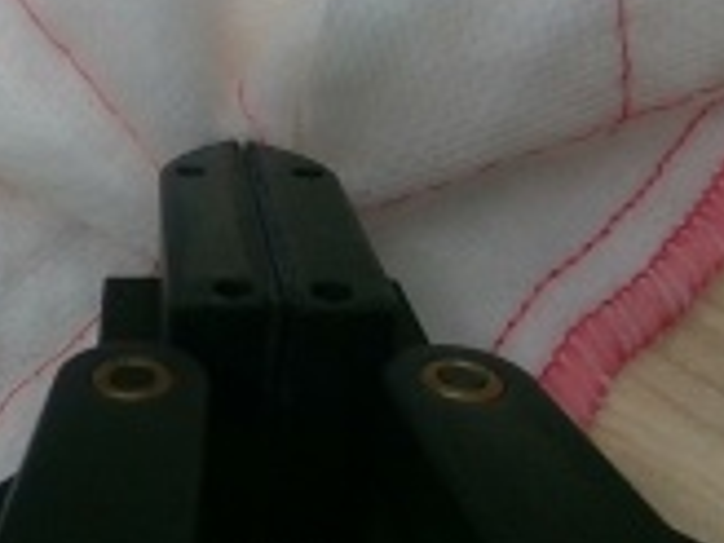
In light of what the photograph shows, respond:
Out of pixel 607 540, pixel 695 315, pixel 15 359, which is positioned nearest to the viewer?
pixel 607 540

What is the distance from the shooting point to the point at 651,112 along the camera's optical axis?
10.4 centimetres

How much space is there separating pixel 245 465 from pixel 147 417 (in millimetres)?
16

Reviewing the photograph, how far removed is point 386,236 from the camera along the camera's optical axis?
3.99 inches

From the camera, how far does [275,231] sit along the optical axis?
0.287 ft

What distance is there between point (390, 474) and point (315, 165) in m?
0.034

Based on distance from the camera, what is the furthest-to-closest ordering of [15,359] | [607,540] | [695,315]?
1. [695,315]
2. [15,359]
3. [607,540]

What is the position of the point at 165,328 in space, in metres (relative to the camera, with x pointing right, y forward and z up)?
(-0.016, 0.076, -0.005)

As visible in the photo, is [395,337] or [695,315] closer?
[395,337]

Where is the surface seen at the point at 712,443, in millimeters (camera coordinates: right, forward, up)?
(36, 115, -18)

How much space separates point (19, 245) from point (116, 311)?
21 millimetres

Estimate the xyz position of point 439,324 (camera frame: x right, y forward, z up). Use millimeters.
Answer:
(7, 99, -5)

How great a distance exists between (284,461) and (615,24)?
5.0 centimetres

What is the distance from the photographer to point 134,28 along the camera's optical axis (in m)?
0.109

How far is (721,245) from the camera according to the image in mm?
122

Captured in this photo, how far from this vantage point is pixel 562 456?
2.71 inches

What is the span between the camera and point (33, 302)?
9.6 cm

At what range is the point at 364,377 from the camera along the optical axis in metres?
0.079

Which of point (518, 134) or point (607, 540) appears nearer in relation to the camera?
point (607, 540)

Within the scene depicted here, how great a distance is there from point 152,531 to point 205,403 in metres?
0.013

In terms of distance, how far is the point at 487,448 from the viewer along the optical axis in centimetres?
6.9

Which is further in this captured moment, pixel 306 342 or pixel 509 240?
pixel 509 240
